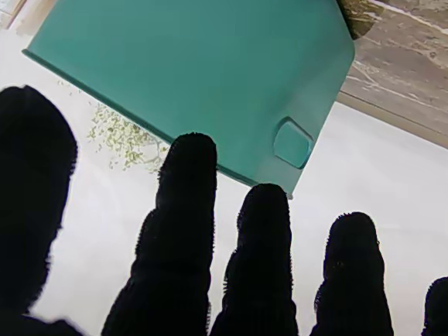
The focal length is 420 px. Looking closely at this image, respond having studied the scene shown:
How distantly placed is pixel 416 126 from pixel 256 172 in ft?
1.027

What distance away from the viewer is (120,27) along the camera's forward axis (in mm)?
307

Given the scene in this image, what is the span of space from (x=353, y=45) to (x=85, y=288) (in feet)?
2.082

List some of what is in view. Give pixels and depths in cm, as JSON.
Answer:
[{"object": "container", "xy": [191, 41], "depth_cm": 28.0}]

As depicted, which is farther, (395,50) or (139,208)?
(139,208)

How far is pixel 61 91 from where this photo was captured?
34.48 inches

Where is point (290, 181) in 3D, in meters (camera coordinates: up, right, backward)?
(-0.011, 0.055, -0.349)

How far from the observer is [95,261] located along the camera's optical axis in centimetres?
76.8

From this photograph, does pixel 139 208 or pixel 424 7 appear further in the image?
pixel 139 208

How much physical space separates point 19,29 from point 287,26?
890 mm

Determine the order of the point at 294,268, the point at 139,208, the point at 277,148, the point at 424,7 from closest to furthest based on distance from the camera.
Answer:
1. the point at 424,7
2. the point at 277,148
3. the point at 294,268
4. the point at 139,208

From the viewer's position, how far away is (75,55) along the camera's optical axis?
0.317 metres

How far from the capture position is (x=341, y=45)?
0.323 m

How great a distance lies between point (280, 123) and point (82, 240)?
0.604 metres

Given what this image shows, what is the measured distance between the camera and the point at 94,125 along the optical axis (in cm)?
82.3

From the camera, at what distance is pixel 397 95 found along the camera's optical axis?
1.436 feet

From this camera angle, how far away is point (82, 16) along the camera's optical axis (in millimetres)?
327

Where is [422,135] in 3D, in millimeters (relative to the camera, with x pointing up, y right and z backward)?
(41, 253, -534)
